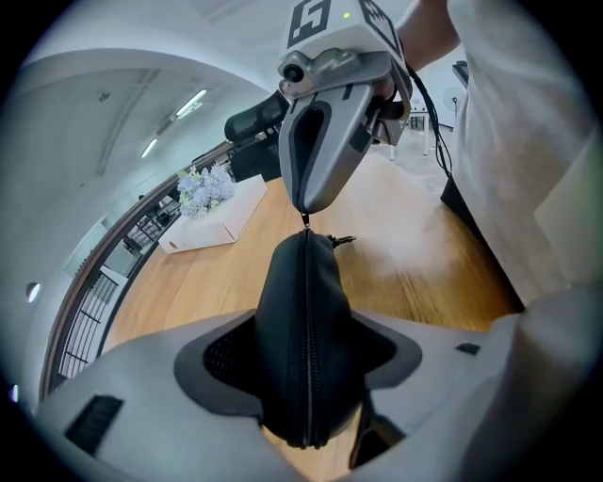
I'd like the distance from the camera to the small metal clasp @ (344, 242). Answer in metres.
0.197 m
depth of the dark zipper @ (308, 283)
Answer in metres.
0.098 m
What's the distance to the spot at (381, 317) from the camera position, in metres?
0.085 m
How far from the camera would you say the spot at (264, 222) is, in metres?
0.306 m
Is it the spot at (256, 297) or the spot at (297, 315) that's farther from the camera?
the spot at (256, 297)
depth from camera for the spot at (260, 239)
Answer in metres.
0.268 m
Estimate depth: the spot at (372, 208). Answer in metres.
0.231 m
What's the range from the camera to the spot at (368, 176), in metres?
0.319 m
